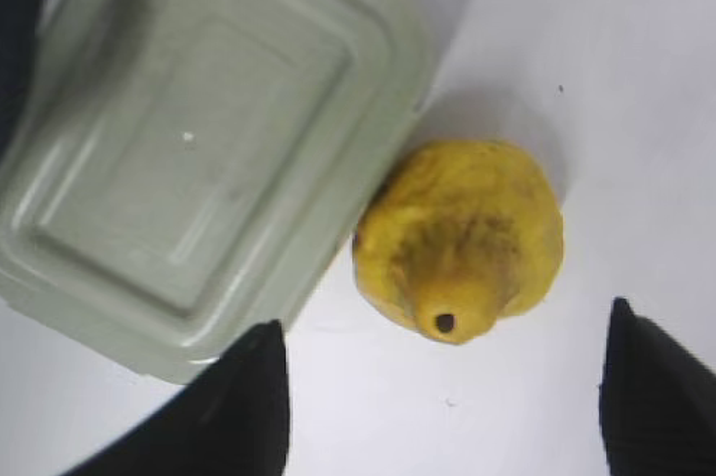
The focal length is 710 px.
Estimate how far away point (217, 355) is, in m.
0.225
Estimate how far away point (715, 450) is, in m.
0.080
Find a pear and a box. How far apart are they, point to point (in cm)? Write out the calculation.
Pear: pixel (458, 238), depth ~ 20.7 cm
Box: pixel (191, 144), depth ~ 21.1 cm
Gap in the image plane ~ 8.4 cm
Depth gap = 21.1 - 20.7 = 0.4 cm
Distance = sqrt(gap in the image plane**2 + depth gap**2) = sqrt(8.4**2 + 0.4**2) = 8.4 cm
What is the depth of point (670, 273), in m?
0.289
